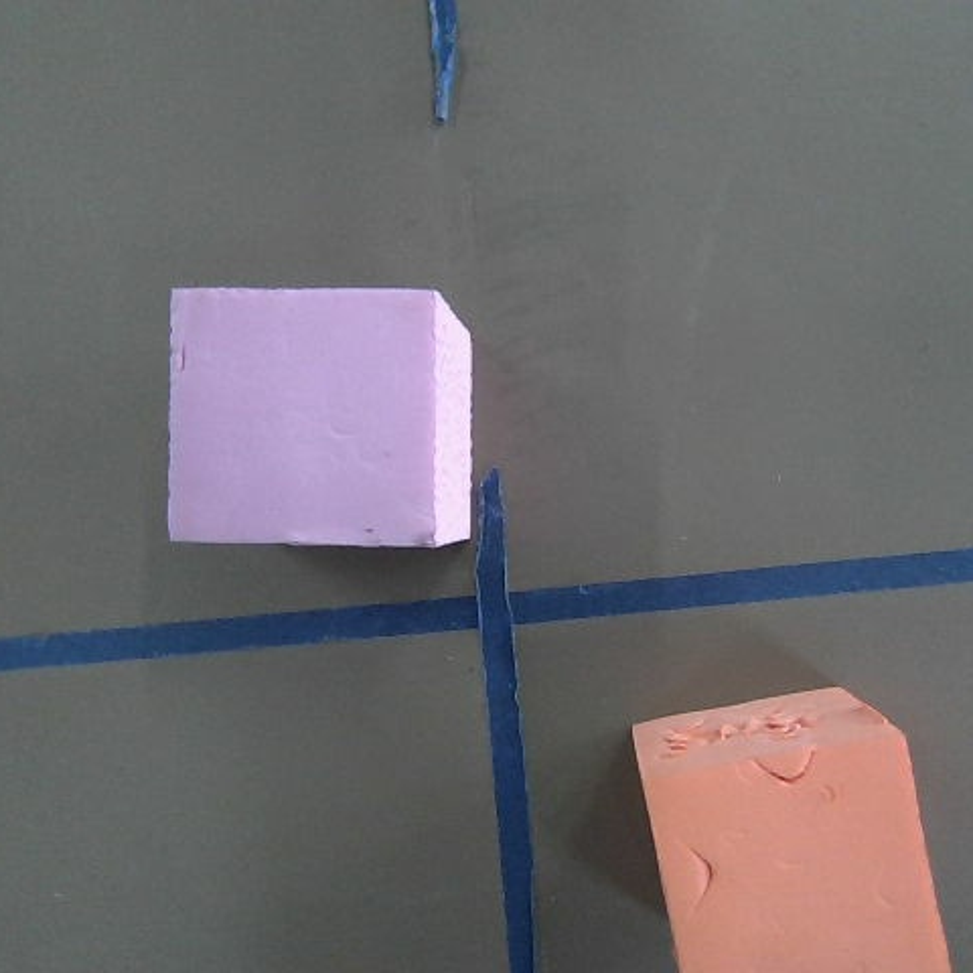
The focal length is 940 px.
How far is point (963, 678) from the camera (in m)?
0.28
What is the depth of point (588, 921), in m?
0.28
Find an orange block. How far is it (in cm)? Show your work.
Position in the image: (781, 799)
Opposite edges: (662, 873), (918, 822)
Apparent span = √((918 − 662)² + (873 − 822)²) = 261 px
Actual span ≈ 6.0 cm
Depth = focal length × actual span ÷ apparent span = 940 × 6.0 ÷ 261 = 21.6 cm
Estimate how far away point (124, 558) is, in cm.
28.0
